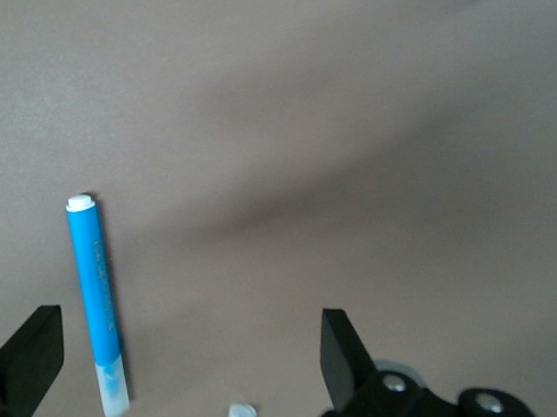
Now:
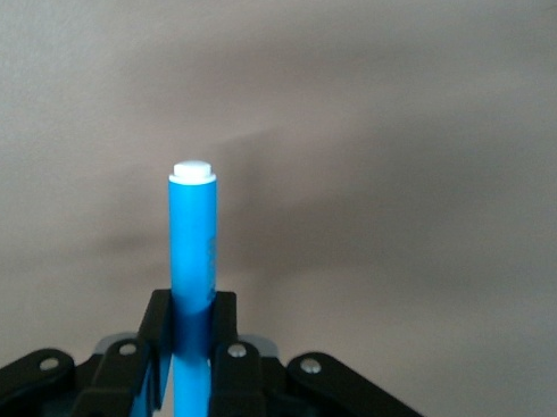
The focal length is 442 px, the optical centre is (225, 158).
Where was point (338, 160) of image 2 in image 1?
[282, 132]
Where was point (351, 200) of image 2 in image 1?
[304, 163]
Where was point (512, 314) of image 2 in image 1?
[479, 235]
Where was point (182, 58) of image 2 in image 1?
[136, 79]
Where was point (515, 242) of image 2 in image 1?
[460, 169]
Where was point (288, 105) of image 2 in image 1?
[229, 96]
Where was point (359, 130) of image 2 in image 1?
[293, 102]
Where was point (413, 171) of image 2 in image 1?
[349, 126]
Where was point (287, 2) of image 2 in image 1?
[206, 16]
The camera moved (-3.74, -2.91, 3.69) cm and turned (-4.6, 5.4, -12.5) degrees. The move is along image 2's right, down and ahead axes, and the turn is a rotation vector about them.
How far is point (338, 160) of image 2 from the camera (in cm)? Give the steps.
Match in image 1: (282, 132)
Lens distortion: small
Without the rotation = (282, 132) rotated by (4.6, -5.4, 12.5) degrees = (249, 105)
Parallax in x = 249 − 338 = -89 px
Pixels from centre = 249 − 225 = 24 px
Depth = (focal length × move right − pixels from centre × move ahead) / parallax = (442 × (-3.74) − 24 × 3.69) / (-89) = (-1653.08 − 88.56) / (-89) = -1741.64 / (-89) = 19.6 cm
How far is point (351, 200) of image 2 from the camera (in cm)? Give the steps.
Match in image 1: (304, 163)
Lens distortion: small
Without the rotation = (304, 163) rotated by (4.6, -5.4, 12.5) degrees = (263, 140)
Parallax in x = 263 − 351 = -88 px
Pixels from centre = 263 − 225 = 38 px
Depth = (focal length × move right − pixels from centre × move ahead) / parallax = (442 × (-3.74) − 38 × 3.69) / (-88) = (-1653.08 − 140.22) / (-88) = -1793.3 / (-88) = 20.4 cm
